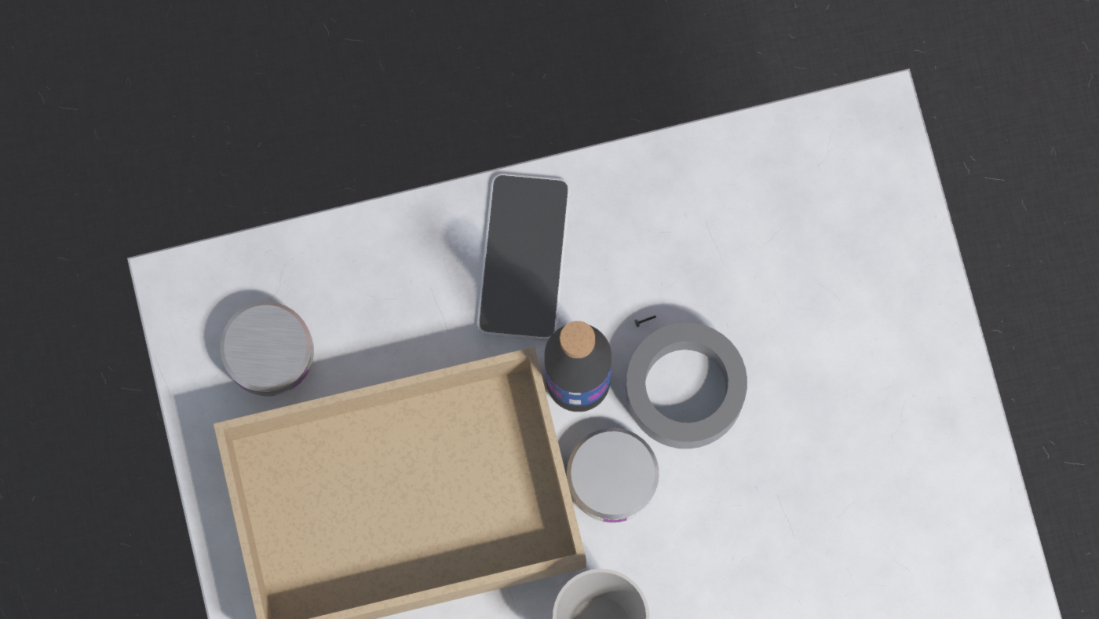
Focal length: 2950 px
Kindly provide the distance between the can near (x=612, y=474) and the point at (x=502, y=378). Answer: Around 0.14 m.
how far between the phone near (x=523, y=257) and the bottle near (x=578, y=367) Answer: Around 0.22 m.
Camera-to-phone near (x=523, y=257) range? Answer: Around 2.77 m.
Estimate the real-world distance between the point at (x=47, y=401) and the point at (x=317, y=485). Answer: Around 0.91 m.
What depth would a depth sensor at the camera report for the can near (x=612, y=474)? Answer: Around 2.70 m.
From where this photo was taken, how far away is the bottle near (x=578, y=367)? Answer: Around 2.58 m.
Give me the depth of the point at (x=138, y=99). Answer: Around 3.62 m.
